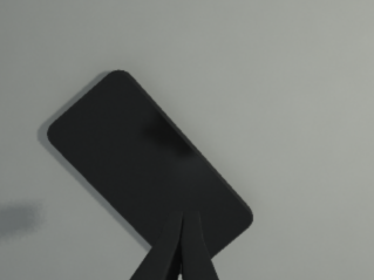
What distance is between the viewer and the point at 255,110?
222 millimetres

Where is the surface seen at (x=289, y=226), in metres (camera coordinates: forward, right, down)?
(0.241, 0.076, 0.063)

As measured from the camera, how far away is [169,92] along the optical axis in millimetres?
219

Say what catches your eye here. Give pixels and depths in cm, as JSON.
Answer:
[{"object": "phone", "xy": [146, 163], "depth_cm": 22.1}]

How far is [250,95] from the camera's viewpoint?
8.63 inches

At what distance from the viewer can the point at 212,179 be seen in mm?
224

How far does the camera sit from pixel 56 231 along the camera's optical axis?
0.790 feet

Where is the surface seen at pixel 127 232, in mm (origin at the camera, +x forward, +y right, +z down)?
(241, -42, 65)

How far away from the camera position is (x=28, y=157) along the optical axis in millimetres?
229

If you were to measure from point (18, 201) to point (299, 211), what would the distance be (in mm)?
199

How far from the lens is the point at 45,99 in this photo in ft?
0.721

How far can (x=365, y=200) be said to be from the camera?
0.237 m

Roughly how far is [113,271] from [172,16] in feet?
0.607
